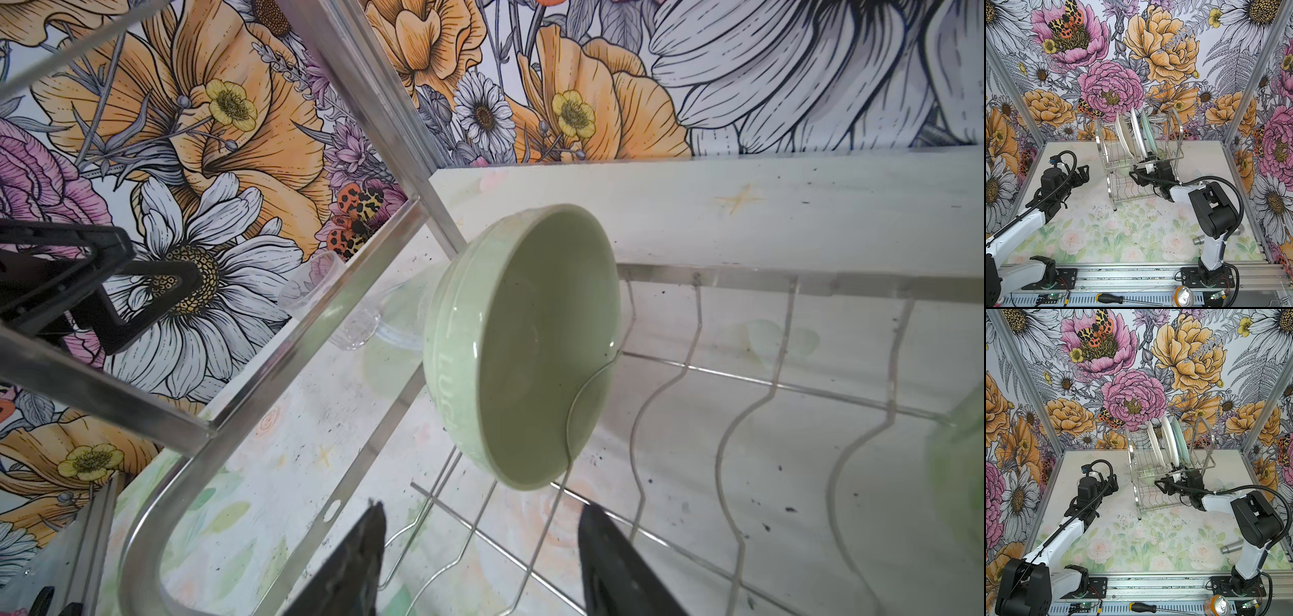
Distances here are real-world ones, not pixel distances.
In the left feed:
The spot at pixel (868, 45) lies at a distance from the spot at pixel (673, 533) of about 33.3cm.
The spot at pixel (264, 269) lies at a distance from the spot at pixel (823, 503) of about 70.6cm.
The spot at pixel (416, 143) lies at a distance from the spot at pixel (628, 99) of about 43.3cm.
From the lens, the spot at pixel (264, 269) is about 59.3cm away.
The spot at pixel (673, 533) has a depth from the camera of 17.6cm.
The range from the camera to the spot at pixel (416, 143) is 67.9cm.
